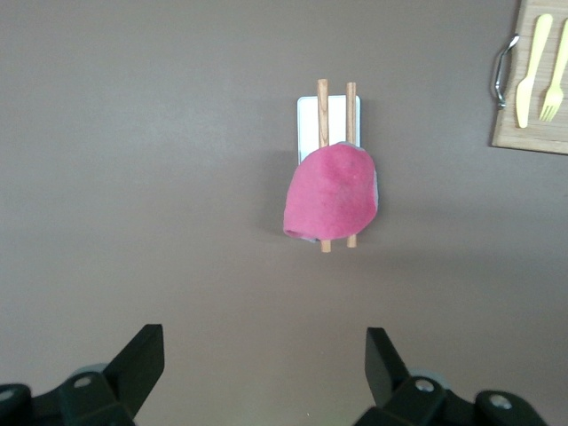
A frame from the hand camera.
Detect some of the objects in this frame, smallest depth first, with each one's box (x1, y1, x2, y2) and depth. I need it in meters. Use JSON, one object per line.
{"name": "wooden stick", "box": [317, 79, 331, 253], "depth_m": 0.466}
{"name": "wooden stick", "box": [346, 83, 357, 248], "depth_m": 0.488}
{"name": "pink cloth", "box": [283, 143, 378, 241], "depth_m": 0.489}
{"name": "yellow plastic knife", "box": [516, 14, 553, 128], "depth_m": 0.538}
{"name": "wooden tray", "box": [493, 0, 568, 154], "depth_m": 0.571}
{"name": "white rectangular box", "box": [297, 95, 360, 162], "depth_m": 0.577}

